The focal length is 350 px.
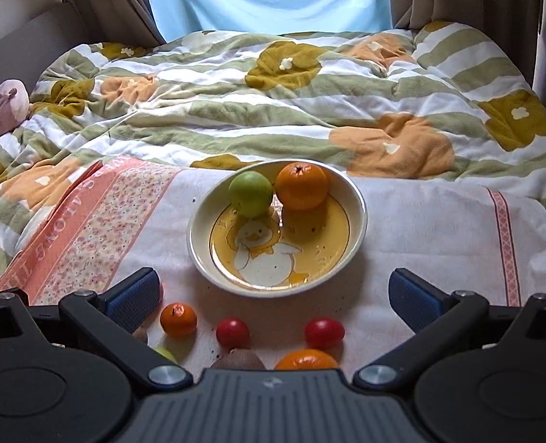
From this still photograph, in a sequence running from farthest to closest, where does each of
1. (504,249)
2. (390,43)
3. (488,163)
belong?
(390,43), (488,163), (504,249)

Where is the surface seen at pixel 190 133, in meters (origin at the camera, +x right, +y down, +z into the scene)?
(-0.227, -0.241, 0.952)

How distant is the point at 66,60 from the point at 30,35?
0.828ft

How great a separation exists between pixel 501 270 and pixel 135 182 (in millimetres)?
523

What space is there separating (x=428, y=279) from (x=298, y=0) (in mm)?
1447

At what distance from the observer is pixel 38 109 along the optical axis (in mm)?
1068

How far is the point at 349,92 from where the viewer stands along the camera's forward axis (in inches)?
34.06

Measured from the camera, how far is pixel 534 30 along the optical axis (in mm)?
936

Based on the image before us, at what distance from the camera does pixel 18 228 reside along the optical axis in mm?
798

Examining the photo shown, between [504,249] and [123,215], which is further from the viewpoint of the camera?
[123,215]

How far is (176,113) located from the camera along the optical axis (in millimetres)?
985

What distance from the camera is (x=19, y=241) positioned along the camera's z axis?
0.788 metres

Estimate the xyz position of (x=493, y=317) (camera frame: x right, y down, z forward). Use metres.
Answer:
(0.059, 0.027, 0.081)

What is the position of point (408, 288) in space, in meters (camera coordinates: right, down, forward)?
(0.048, 0.024, 0.119)

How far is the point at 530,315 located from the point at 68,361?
10.4 centimetres

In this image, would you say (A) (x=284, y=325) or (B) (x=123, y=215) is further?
(B) (x=123, y=215)

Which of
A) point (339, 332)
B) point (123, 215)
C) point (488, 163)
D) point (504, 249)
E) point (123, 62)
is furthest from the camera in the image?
point (123, 62)

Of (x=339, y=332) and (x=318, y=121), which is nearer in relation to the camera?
(x=339, y=332)

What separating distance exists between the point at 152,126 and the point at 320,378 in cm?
106.3

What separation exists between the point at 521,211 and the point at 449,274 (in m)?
0.133

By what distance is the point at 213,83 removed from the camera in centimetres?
107.0

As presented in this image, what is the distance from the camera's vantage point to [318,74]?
918 millimetres

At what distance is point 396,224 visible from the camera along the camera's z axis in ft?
1.317
